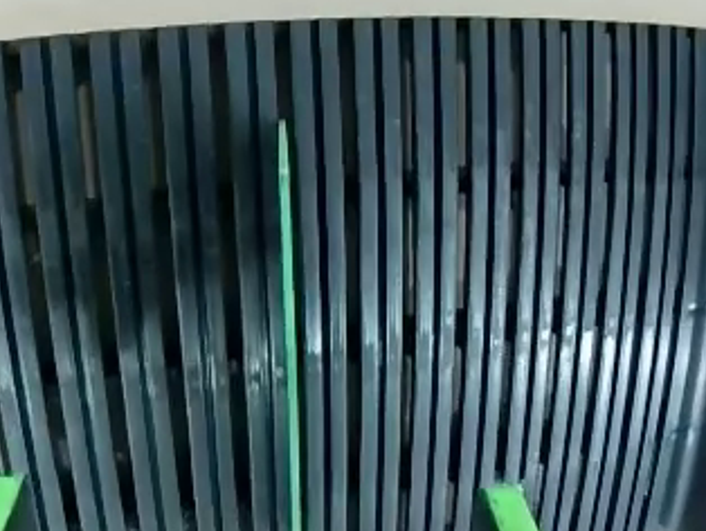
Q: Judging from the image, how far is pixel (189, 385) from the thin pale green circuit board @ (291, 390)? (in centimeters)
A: 2.6 cm
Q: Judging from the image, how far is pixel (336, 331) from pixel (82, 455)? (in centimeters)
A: 7.4 cm
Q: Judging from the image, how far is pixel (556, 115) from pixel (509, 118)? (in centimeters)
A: 1.5 cm
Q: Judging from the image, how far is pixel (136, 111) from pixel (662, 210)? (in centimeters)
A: 15.4 cm
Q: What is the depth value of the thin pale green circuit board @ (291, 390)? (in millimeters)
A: 207 mm
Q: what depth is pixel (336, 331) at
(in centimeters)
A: 20.9 cm
